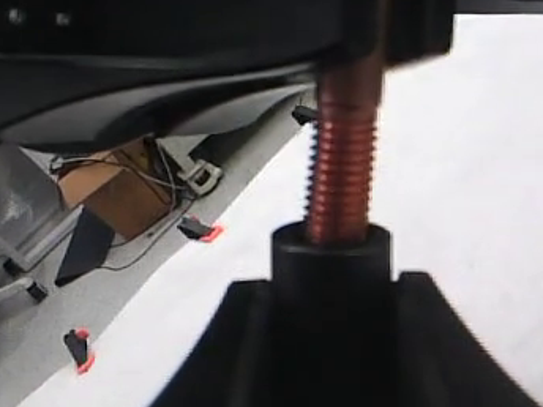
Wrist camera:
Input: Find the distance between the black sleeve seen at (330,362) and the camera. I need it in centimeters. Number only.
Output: 11
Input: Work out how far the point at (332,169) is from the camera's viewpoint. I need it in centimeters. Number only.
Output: 11
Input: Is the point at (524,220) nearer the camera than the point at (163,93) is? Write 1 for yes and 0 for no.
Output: 0
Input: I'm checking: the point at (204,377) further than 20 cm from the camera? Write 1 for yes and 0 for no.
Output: 0
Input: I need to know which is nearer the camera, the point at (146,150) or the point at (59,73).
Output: point at (59,73)
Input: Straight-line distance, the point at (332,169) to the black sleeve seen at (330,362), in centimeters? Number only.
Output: 3
